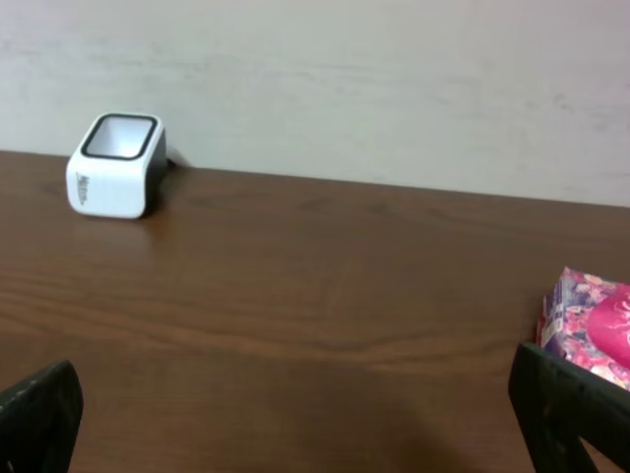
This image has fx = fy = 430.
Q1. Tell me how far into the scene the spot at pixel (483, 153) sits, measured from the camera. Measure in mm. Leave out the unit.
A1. 580

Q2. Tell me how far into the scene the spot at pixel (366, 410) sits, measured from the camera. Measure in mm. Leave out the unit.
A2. 290

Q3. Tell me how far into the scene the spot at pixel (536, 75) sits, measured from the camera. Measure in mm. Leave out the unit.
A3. 527

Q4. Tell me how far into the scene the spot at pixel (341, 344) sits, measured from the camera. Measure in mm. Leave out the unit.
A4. 339

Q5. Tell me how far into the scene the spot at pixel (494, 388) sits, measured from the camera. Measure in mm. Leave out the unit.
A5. 319

